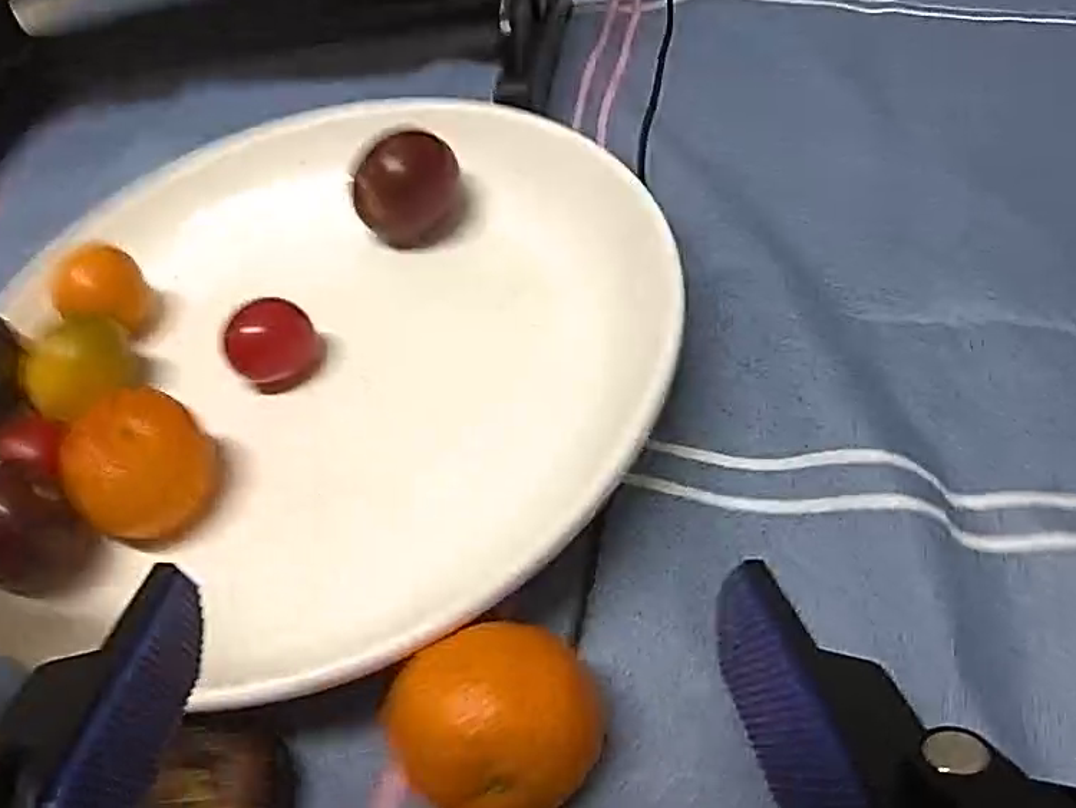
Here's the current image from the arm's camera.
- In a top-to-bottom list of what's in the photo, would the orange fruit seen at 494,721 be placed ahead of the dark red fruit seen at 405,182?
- no
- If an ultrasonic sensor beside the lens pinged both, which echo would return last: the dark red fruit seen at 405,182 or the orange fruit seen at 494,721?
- the dark red fruit
